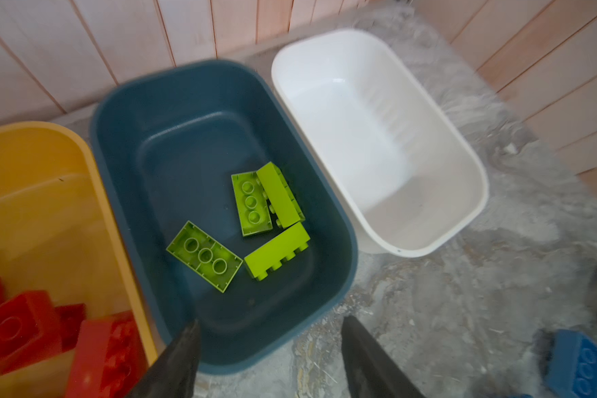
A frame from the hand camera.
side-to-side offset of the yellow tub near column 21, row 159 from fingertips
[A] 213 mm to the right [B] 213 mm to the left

[B]

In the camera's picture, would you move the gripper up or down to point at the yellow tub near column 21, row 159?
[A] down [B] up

[B]

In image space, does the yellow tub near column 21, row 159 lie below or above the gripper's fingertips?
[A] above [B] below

[A]

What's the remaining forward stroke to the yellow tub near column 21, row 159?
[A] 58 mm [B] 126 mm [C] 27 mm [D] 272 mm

[B]

